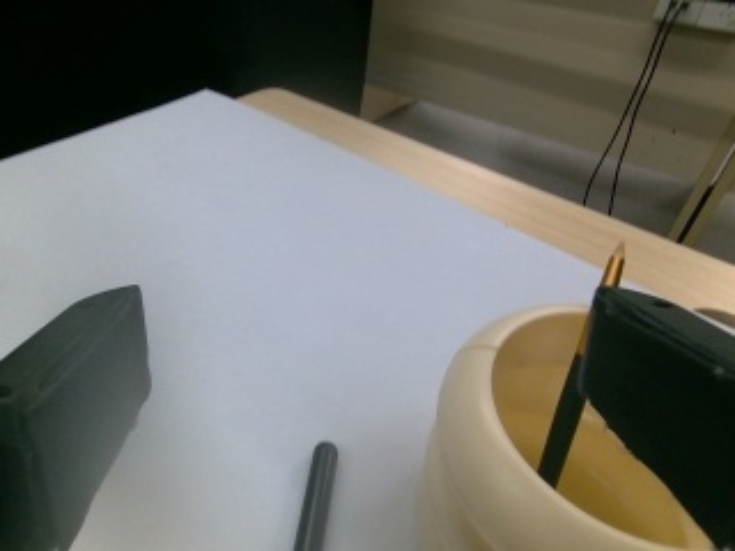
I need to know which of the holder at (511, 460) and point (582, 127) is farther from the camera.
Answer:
point (582, 127)
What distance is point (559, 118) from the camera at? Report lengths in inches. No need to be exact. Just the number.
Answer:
56
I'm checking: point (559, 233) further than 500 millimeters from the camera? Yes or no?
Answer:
no
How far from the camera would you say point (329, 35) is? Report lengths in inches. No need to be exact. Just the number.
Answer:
48
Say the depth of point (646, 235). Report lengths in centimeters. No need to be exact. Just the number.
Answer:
43
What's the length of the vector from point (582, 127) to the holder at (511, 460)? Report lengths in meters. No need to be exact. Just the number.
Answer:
1.43
